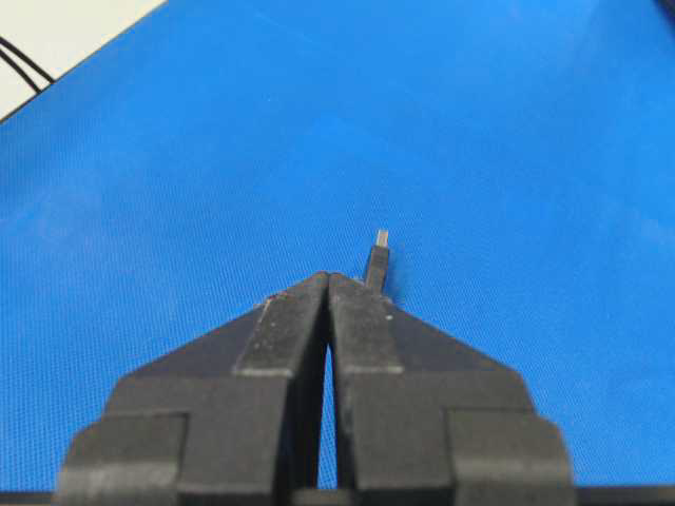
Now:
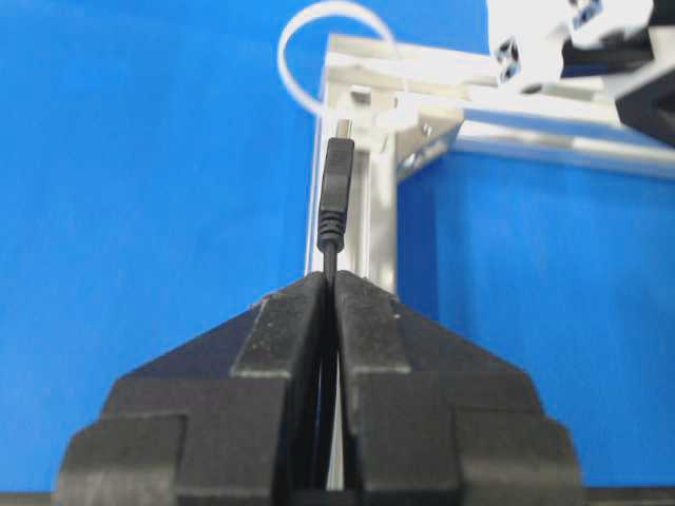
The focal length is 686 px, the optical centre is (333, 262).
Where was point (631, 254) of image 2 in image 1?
out of view
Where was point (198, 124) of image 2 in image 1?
[612, 278]
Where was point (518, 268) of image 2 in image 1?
out of view
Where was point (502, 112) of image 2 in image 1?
out of view
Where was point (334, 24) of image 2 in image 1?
out of view
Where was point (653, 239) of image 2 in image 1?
out of view
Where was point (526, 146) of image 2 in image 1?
out of view
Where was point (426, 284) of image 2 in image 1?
out of view
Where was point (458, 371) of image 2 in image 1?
on the gripper
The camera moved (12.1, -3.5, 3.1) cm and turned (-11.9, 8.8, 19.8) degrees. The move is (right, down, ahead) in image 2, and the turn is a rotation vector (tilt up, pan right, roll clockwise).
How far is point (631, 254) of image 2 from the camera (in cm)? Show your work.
In image 1: out of view, so can't triangulate
Depth ≈ 28.9 cm
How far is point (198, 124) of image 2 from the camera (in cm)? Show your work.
In image 1: (612, 278)
Lens distortion: small
Corrected for the turn = (612, 278) rotated by (11.9, -8.8, -19.8) degrees = (469, 62)
Disparity in x = 469 − 198 = 271 px
Pixels from centre = 469 − 333 = 136 px
Depth = (focal length × move right − pixels from centre × move ahead) ÷ disparity = (686 × 12.1 − 136 × 3.1) ÷ 271 = (8300.6 − 421.6) ÷ 271 = 7879 ÷ 271 = 29.1 cm
